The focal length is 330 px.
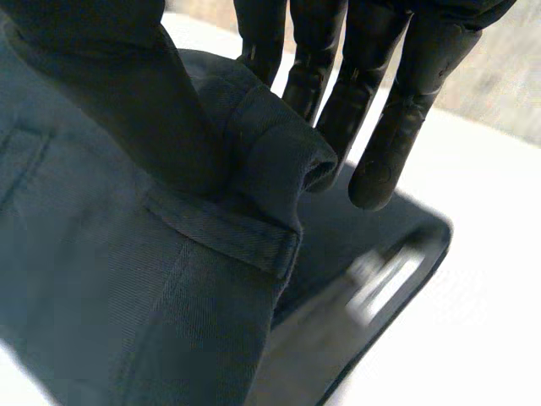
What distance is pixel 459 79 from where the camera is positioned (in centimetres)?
58.1

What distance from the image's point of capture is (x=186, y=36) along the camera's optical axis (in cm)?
75.4

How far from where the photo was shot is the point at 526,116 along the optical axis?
1.803 ft

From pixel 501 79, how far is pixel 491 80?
0.046 feet

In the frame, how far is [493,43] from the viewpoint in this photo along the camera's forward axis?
53.5 cm

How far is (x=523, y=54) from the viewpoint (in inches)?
20.47

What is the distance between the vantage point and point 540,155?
1.738 ft

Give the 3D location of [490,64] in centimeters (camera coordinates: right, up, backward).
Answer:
(37.1, 22.5, -54.8)

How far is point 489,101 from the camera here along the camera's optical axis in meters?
0.570

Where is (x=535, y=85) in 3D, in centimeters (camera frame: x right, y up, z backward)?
(42.8, 18.3, -52.8)

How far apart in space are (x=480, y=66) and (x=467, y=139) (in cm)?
13.1

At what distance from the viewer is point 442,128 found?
1.837 ft

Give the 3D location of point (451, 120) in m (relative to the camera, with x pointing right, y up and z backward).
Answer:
(0.326, 0.141, -0.586)

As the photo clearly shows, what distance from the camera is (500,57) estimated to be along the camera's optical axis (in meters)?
0.537
